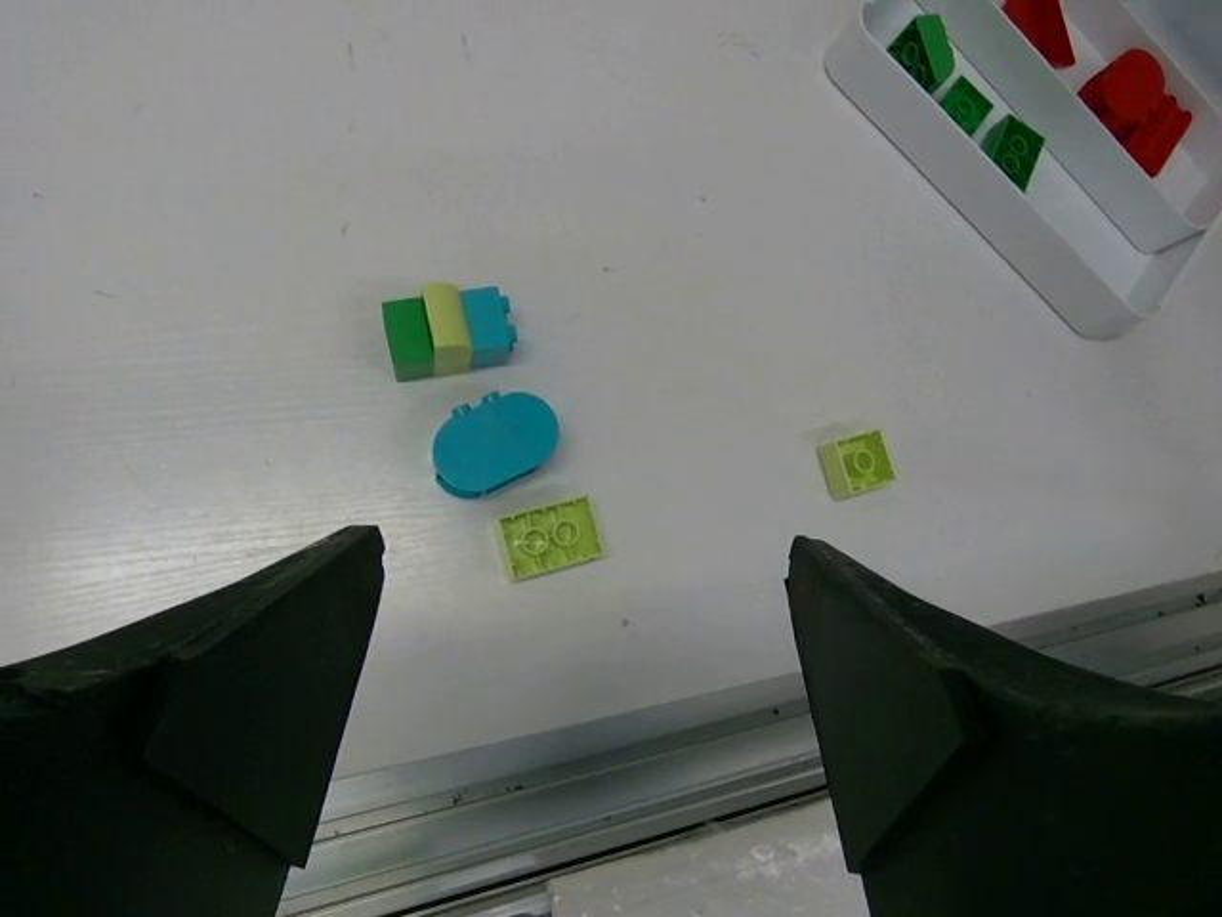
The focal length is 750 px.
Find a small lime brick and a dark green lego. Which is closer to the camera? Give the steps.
Small lime brick: at (854, 463), depth ≈ 41.7 cm
Dark green lego: at (1012, 144), depth ≈ 48.6 cm
Compare the depths: 41.7 < 48.6
Answer: small lime brick
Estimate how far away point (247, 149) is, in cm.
38.3
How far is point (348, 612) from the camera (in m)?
0.133
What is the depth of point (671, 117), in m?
0.448
